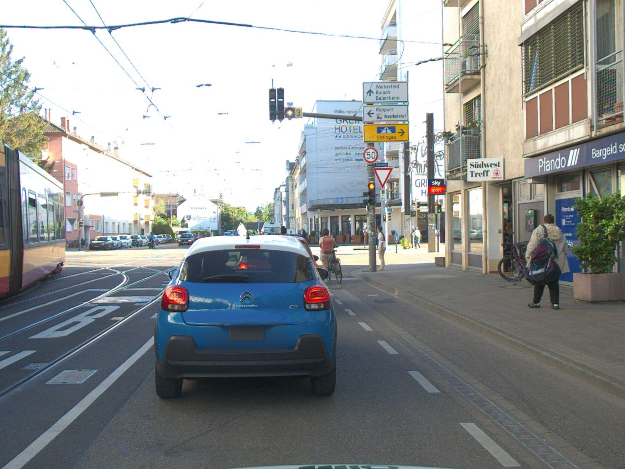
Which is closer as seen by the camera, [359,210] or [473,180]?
[473,180]

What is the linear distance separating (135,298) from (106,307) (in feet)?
5.85

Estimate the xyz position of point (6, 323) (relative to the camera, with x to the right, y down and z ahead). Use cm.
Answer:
(-529, 146, 1092)

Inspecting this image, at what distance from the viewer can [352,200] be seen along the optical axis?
74.4m

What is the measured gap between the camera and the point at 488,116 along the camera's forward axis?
61.7 feet

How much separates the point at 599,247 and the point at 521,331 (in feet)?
11.8

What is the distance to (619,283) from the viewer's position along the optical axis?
11345 millimetres

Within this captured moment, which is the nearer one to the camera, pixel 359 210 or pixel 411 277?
pixel 411 277

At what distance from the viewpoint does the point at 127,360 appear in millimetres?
7710

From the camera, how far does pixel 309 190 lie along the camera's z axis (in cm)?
7414

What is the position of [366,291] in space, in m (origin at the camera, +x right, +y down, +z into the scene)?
(1.44, 1.46, 16.86)

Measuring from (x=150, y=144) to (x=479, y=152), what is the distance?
5399 cm

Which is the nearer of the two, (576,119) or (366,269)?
(576,119)

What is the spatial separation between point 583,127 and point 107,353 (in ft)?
30.8

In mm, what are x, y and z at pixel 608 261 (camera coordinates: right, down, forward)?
(5398, 474, 11467)

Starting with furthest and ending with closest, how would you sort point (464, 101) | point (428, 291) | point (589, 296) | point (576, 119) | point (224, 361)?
point (464, 101)
point (428, 291)
point (576, 119)
point (589, 296)
point (224, 361)

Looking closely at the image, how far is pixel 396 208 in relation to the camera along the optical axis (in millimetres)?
67496

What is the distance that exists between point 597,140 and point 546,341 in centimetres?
532

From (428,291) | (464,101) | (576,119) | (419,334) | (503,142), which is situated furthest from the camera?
(464,101)

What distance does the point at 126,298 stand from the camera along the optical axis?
583 inches

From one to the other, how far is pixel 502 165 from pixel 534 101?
3459 mm

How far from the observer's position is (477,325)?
33.4 ft

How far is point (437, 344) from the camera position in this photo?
886 centimetres
